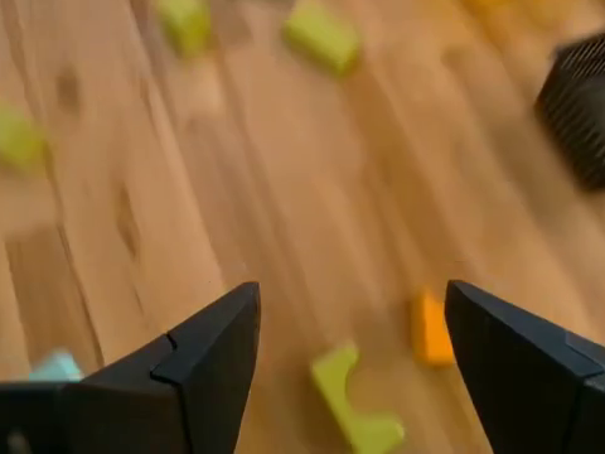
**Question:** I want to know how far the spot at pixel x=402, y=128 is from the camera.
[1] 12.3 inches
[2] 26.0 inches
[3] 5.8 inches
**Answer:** [1] 12.3 inches

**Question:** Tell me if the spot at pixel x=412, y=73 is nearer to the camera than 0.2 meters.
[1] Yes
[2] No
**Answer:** [2] No

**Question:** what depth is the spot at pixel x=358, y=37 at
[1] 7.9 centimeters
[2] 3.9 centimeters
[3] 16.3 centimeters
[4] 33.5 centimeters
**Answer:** [4] 33.5 centimeters

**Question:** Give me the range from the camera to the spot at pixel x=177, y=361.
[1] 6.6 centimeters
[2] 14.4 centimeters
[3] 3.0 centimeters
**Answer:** [1] 6.6 centimeters

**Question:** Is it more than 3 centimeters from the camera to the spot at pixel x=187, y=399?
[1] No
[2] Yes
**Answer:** [2] Yes

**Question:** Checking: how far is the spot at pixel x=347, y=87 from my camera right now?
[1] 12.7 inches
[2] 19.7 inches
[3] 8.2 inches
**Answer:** [1] 12.7 inches

